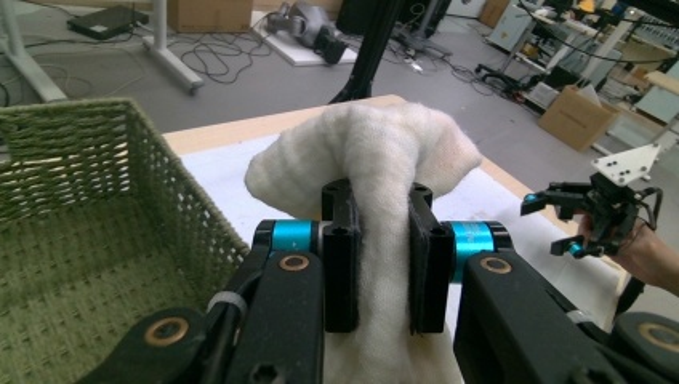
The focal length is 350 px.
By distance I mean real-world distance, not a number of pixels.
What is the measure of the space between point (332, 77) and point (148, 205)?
85.28 inches

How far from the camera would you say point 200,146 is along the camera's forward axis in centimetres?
48.3

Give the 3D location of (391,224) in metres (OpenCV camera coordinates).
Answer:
(0.013, 0.008, 0.088)

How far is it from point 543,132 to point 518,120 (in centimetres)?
23.2

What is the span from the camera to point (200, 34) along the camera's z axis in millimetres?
2243

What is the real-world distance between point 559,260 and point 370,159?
57.4 cm

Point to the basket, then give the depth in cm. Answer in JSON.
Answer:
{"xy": [88, 240], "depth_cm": 31.9}

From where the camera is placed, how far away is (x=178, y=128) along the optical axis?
1497 mm

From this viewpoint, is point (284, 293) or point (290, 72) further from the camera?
point (290, 72)

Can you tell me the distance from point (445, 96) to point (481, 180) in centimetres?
228.6

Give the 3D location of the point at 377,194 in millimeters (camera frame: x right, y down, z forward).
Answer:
(10, 1, 93)

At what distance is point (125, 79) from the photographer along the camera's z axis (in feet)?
5.35

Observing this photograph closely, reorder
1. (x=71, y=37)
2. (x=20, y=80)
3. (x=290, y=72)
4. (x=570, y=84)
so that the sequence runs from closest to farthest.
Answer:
(x=20, y=80)
(x=71, y=37)
(x=290, y=72)
(x=570, y=84)

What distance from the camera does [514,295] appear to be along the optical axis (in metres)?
0.06

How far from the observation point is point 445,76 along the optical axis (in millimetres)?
3129

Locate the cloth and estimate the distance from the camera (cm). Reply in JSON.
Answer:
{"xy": [383, 240], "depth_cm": 8.7}

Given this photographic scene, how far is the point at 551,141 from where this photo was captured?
9.032 ft

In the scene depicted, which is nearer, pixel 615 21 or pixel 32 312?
pixel 32 312

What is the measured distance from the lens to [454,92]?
288.9 cm
